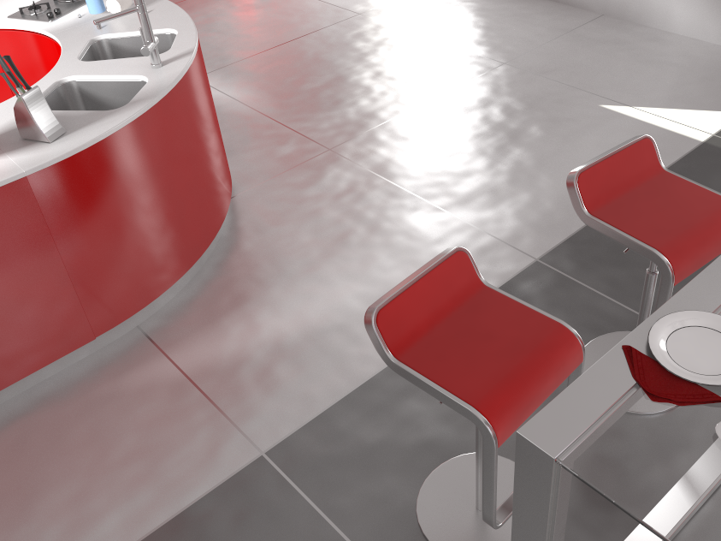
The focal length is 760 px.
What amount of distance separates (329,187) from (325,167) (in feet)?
0.71

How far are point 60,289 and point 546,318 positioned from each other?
6.12ft

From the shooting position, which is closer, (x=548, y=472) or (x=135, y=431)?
(x=548, y=472)

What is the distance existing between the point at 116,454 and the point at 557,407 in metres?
1.85

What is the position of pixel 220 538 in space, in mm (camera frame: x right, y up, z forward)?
(-446, -854, 2444)

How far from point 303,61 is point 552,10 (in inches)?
76.9

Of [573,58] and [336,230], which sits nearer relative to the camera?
[336,230]

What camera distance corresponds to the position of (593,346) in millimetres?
2917

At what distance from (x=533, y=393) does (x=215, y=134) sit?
227cm

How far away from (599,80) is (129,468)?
3.61 meters

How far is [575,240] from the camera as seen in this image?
11.4 ft

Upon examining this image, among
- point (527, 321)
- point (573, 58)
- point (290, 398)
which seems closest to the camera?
point (527, 321)

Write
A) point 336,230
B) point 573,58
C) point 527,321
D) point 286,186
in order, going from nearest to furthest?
point 527,321 < point 336,230 < point 286,186 < point 573,58

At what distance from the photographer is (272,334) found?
317cm

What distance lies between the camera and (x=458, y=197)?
3.83 m

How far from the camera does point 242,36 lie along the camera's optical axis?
19.1 ft

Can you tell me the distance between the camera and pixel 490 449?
1.82 metres

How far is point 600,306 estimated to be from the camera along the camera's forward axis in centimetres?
310

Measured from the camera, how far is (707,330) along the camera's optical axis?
1563mm

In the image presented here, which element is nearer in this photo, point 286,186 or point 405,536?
point 405,536

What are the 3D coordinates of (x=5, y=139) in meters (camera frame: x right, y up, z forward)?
(-1.30, 0.48, 2.83)

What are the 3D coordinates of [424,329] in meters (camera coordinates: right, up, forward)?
(0.17, -0.16, 2.02)

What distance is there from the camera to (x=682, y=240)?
2224 mm
